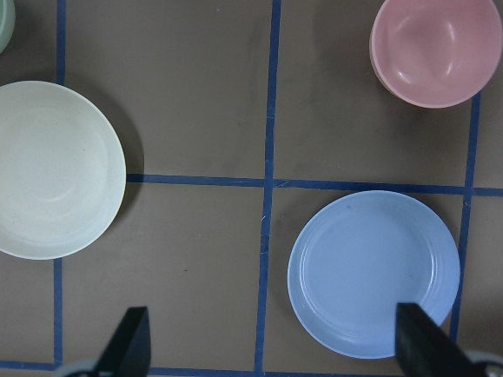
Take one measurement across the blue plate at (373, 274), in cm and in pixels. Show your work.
Physical size ≈ 20.2 cm
Edge pixels: (299, 320), (445, 225)
Size in pixels = √((445 - 299)² + (320 - 225)²) = 174 px
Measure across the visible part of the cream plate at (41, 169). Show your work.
Physical size ≈ 20.2 cm
Edge pixels: (43, 82), (43, 260)
Size in pixels = 260 - 82 = 178 px
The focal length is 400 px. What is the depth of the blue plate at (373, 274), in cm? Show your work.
Depth = focal length · physical size / size in pixels = 400 · 20.2 / 174 = 46.4 cm
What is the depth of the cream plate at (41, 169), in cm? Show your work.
Depth = focal length · physical size / size in pixels = 400 · 20.2 / 178 = 45.4 cm
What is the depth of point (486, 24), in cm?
42.0
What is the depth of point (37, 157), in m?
0.470
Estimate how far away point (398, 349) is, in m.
0.144
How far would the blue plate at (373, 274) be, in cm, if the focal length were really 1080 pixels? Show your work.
Depth = focal length · physical size / size in pixels = 1080 · 20.2 / 174 = 125.4 cm
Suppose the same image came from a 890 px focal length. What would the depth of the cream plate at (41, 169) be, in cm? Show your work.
Depth = focal length · physical size / size in pixels = 890 · 20.2 / 178 = 101.0 cm
